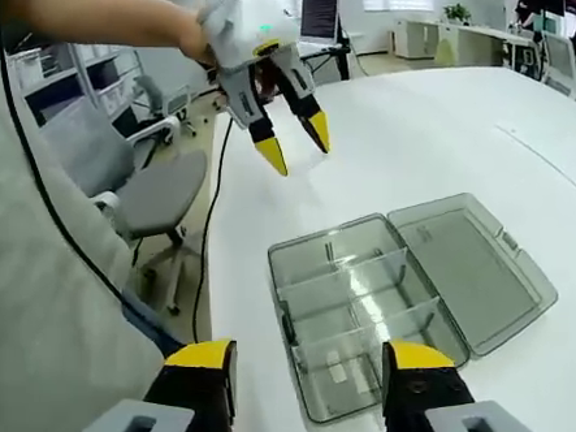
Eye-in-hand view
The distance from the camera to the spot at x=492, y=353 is 16.4 cm.
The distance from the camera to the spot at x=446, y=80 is 67.2 cm.
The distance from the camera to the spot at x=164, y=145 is 297.4 cm.
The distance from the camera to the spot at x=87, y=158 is 91.9 cm.
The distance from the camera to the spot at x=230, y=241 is 34.1 cm.
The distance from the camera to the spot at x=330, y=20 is 69.6 cm.
